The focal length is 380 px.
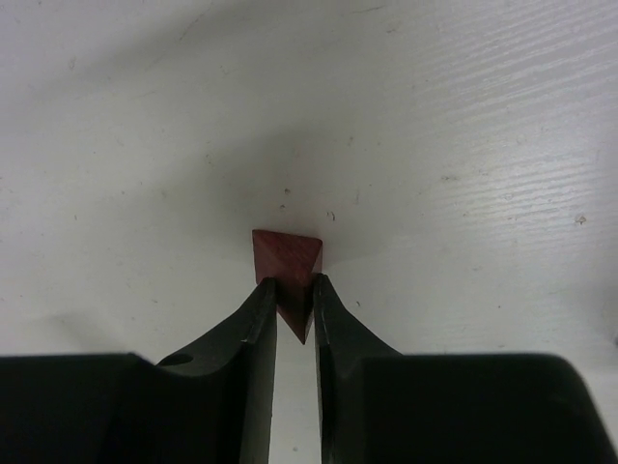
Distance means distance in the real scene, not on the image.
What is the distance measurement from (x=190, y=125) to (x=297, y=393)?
0.490 ft

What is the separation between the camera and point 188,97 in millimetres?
129

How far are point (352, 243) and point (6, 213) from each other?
0.516 ft

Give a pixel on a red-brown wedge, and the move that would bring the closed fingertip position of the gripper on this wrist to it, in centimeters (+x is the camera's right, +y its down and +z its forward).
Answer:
(287,256), offset (-0.4, -1.1, -0.8)

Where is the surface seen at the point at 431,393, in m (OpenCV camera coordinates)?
(0.010, 0.013, 0.031)

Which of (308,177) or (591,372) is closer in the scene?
(308,177)

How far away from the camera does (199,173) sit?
0.144m

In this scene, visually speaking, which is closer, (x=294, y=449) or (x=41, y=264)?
(x=41, y=264)

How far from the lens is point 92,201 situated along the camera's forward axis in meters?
0.160

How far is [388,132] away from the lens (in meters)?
0.124

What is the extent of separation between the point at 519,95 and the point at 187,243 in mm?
133

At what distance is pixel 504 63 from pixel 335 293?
8.3 cm

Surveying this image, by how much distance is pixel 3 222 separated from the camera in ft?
0.576

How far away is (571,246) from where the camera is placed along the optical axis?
135 mm

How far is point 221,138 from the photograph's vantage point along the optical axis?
5.33 inches

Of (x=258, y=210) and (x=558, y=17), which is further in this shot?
(x=258, y=210)

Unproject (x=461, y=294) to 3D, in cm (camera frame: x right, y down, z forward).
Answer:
(6.1, 2.4, 15.4)

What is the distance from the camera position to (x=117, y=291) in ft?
0.615
